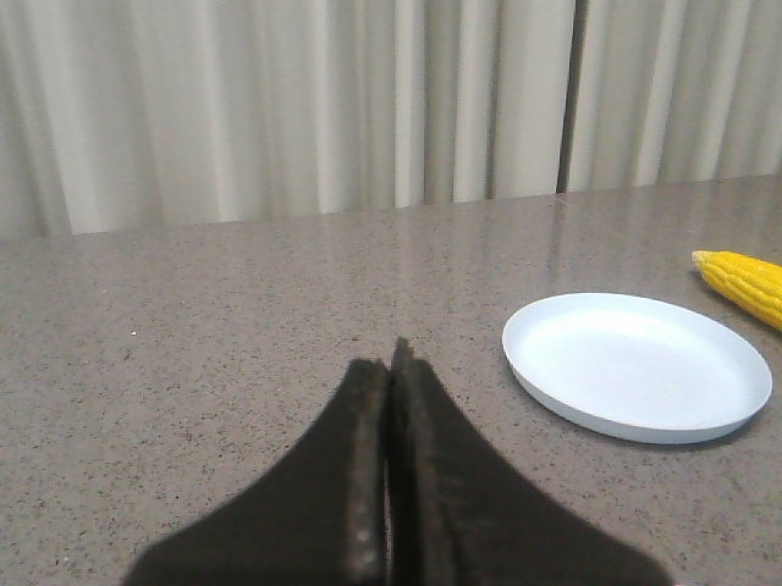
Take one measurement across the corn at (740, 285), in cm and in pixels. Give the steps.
Physical size ≈ 4.4 cm
Edges: (731, 300), (757, 259)
Size in the image = √((757 − 731)² + (300 − 259)²) = 49 px
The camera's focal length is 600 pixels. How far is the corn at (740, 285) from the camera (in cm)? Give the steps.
Depth = focal length × physical size / size in the image = 600 × 4.4 / 49 = 53.9 cm
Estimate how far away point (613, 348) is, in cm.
47.9
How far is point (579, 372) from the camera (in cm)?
45.0
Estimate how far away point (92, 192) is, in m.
0.725
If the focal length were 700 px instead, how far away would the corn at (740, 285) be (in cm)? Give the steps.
Depth = focal length × physical size / size in the image = 700 × 4.4 / 49 = 62.9 cm
